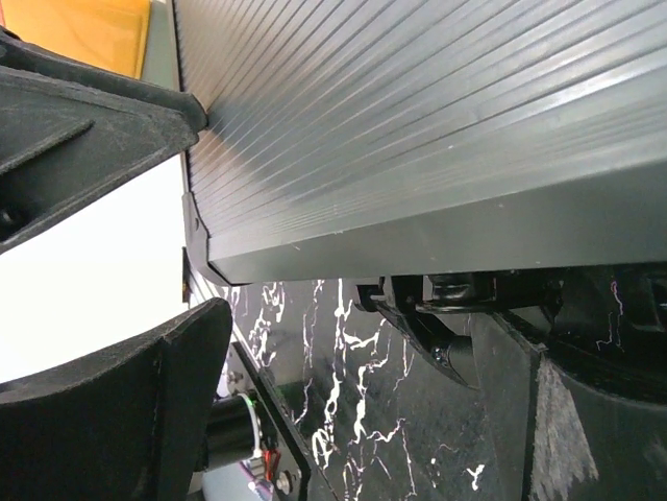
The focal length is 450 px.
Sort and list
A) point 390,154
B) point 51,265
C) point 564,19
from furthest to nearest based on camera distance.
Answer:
point 51,265, point 390,154, point 564,19

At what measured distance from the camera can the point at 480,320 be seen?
131mm

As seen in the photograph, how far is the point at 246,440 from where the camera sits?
17.00 inches

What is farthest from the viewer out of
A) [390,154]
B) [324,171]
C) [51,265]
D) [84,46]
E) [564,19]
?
[51,265]

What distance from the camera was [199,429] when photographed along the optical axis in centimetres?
12.6

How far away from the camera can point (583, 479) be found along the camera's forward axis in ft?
0.23

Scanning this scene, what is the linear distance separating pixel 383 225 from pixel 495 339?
4.8cm

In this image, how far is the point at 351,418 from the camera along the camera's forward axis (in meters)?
0.31

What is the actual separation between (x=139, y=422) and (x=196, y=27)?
0.590 feet

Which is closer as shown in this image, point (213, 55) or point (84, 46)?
point (213, 55)

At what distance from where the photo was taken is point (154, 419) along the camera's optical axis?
100mm

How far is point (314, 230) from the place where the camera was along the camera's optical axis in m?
0.12

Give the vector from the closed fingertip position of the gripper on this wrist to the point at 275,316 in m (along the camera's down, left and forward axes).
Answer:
(0.041, 0.057, 0.268)

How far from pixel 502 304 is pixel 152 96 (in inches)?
6.43

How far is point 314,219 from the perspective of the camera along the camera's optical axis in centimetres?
12.0

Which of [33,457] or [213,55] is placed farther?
[213,55]

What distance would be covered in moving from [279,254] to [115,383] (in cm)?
6.9

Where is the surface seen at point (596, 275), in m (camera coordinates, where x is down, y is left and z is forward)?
(0.008, -0.091, 0.148)

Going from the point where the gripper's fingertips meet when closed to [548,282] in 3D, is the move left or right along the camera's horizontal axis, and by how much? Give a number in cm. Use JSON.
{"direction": "right", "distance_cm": 6.3}

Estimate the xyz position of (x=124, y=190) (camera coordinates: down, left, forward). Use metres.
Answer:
(-0.078, 0.271, 0.614)

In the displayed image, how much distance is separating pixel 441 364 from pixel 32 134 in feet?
0.58

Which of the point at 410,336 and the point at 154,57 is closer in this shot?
the point at 410,336

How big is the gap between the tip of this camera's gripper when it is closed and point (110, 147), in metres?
0.11

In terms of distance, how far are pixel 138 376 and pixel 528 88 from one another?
8.8 cm

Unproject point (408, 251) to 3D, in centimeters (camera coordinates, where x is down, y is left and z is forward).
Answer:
(0.0, -1.6, 9.4)

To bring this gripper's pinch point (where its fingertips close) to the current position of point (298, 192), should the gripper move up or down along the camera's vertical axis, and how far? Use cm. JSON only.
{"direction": "up", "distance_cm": 3.5}

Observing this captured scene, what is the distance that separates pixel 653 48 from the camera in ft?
0.15
